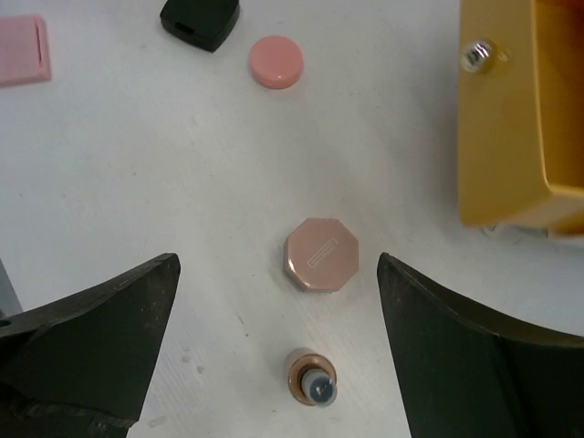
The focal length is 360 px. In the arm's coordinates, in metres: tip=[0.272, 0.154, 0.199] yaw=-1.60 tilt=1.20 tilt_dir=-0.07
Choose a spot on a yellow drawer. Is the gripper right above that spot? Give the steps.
Yellow drawer: at (522, 104)
Going straight down, the gripper lands at: (265, 303)
Error right in the image ≈ 0.143 m
Error up in the image ≈ 0.102 m
Image right, in the arm's axes = (cos(yaw), sin(yaw)) = (cos(-1.60), sin(-1.60)) = (-0.029, -1.000)
Image up, in the arm's axes = (-sin(yaw), cos(yaw)) = (1.000, -0.029)
Move = error right × image right + error up × image up = 0.143 × (-0.029, -1.000) + 0.102 × (1.000, -0.029) = (0.098, -0.146) m
New position = tip + move = (0.272, 0.154) + (0.098, -0.146) = (0.370, 0.008) m
Distance to move = √(0.098² + (-0.146)²) = 0.176 m
Lined up (within 0.02 m)? 0.176 ≥ 0.02, so no
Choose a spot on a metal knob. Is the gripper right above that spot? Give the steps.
Metal knob: at (477, 54)
Going straight down, the gripper lands at: (265, 303)
Error right in the image ≈ 0.133 m
Error up in the image ≈ 0.152 m
Image right, in the arm's axes = (cos(yaw), sin(yaw)) = (cos(-1.60), sin(-1.60)) = (-0.029, -1.000)
Image up, in the arm's axes = (-sin(yaw), cos(yaw)) = (1.000, -0.029)
Move = error right × image right + error up × image up = 0.133 × (-0.029, -1.000) + 0.152 × (1.000, -0.029) = (0.148, -0.137) m
New position = tip + move = (0.272, 0.154) + (0.148, -0.137) = (0.420, 0.017) m
Distance to move = √(0.148² + (-0.137)²) = 0.202 m
Lined up (within 0.02 m)? 0.202 ≥ 0.02, so no
